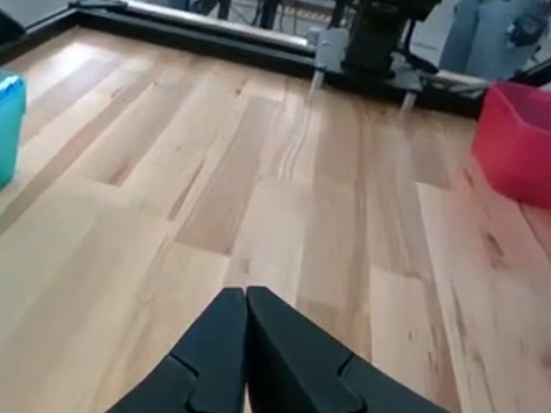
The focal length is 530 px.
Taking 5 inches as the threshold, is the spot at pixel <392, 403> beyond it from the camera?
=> No
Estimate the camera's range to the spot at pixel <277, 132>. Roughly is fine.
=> The spot at pixel <277, 132> sits about 20 inches away.
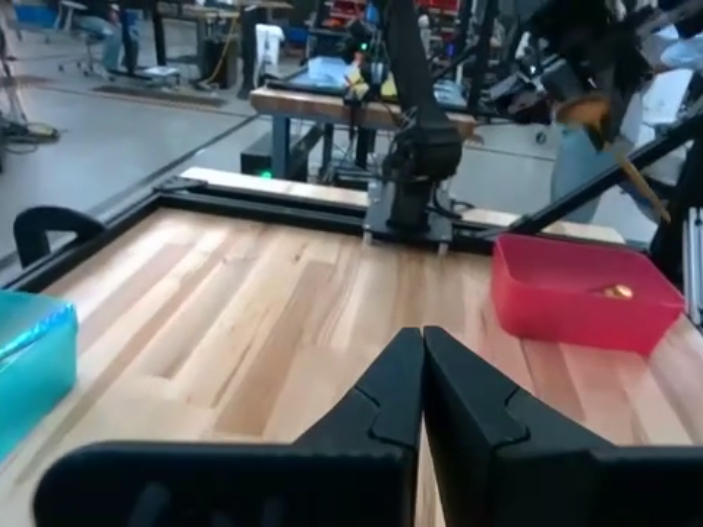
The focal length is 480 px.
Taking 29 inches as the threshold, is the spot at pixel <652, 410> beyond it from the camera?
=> No
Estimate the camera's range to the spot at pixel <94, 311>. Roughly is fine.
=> The spot at pixel <94, 311> sits about 19 inches away.
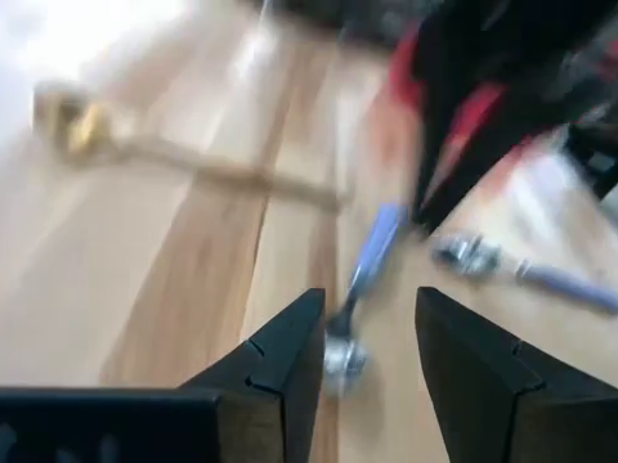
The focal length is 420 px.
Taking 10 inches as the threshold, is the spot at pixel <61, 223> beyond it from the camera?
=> No
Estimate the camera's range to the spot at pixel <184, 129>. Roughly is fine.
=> The spot at pixel <184, 129> sits about 11 inches away.
